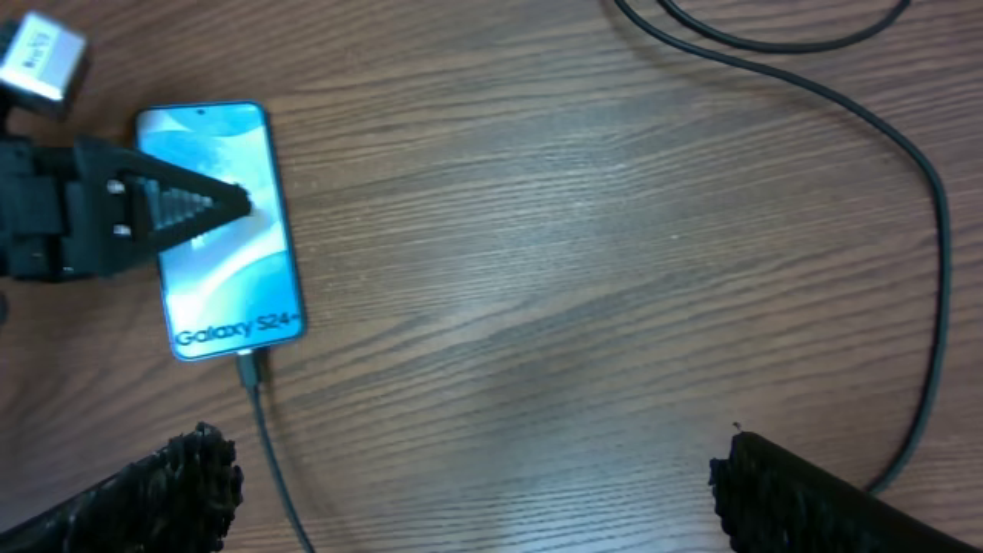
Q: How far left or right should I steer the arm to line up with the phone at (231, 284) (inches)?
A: Estimate: 6.4 in to the left.
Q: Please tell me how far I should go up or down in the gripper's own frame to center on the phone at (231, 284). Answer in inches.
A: The gripper should go 2.6 in down.
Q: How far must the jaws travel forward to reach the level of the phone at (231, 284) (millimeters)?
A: 210 mm.
